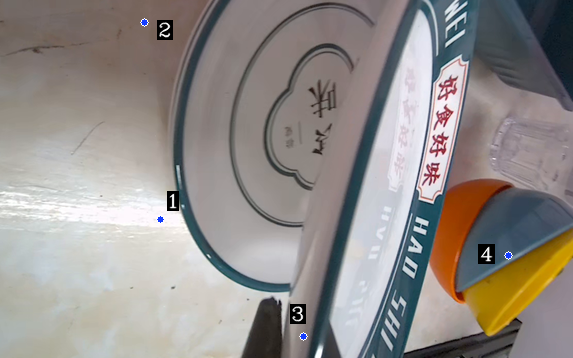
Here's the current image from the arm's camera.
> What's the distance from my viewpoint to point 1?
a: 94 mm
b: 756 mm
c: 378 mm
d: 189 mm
d: 189 mm
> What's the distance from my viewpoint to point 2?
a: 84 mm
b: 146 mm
b: 146 mm
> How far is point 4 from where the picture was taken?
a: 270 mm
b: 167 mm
a: 270 mm
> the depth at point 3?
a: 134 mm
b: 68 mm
b: 68 mm
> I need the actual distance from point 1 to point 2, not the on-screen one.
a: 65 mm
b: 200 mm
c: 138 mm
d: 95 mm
d: 95 mm
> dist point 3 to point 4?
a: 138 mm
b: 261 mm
b: 261 mm
